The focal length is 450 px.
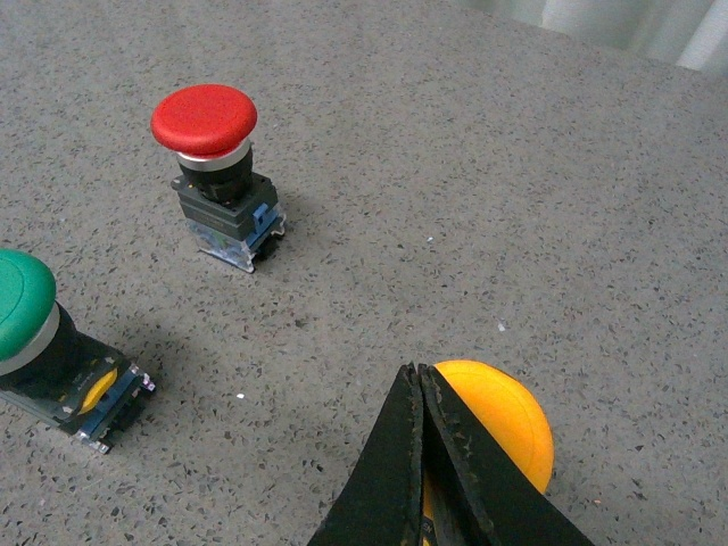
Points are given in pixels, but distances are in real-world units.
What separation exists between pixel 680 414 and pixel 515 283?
0.087 metres

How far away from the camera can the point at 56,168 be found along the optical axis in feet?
0.851

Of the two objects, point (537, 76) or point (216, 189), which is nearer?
point (216, 189)

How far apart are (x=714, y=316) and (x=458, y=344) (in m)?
0.128

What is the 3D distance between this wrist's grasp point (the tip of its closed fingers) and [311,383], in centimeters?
9.8

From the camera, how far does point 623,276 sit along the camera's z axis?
22.9 centimetres

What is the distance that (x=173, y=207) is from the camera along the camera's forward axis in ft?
0.804

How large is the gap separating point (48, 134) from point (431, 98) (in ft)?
0.812

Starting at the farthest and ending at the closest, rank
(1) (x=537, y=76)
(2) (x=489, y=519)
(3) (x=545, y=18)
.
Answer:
(3) (x=545, y=18), (1) (x=537, y=76), (2) (x=489, y=519)

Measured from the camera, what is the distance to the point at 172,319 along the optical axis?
20.5 cm

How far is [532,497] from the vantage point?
0.063m

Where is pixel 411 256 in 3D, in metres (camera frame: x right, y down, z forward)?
(0.024, -0.011, 0.232)

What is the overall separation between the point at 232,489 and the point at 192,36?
33.6 centimetres

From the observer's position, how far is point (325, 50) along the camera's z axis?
347mm

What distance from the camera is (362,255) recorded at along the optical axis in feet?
0.759

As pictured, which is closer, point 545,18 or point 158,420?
point 158,420

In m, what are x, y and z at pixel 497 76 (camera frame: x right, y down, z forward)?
(0.099, -0.149, 0.333)

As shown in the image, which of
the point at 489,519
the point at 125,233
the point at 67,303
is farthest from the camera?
the point at 125,233

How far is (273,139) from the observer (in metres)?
0.283

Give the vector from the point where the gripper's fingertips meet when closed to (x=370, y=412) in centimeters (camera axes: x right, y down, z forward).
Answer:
(-0.5, 3.2, 8.4)

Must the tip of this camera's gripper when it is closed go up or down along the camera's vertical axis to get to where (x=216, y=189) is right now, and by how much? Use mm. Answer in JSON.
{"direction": "up", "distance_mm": 57}

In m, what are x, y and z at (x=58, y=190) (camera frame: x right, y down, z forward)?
(-0.170, -0.049, 0.249)

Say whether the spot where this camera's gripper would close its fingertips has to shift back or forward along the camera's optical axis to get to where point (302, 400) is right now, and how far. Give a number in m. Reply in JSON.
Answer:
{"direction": "forward", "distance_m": 0.086}

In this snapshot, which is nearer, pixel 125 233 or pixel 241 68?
pixel 125 233

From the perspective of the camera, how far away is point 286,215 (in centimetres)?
24.5

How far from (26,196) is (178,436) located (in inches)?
6.71

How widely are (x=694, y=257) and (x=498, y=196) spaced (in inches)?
4.19
